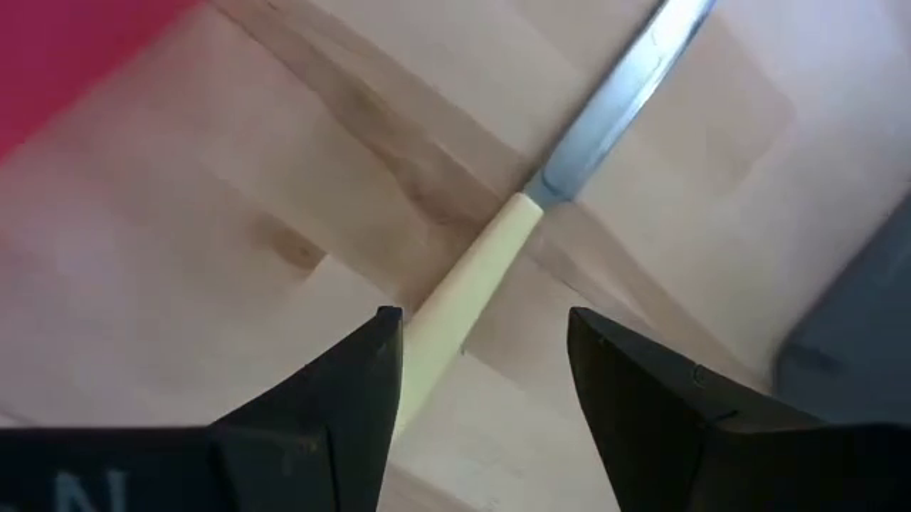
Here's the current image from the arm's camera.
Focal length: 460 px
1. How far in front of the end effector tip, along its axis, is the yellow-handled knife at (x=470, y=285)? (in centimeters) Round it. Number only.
3
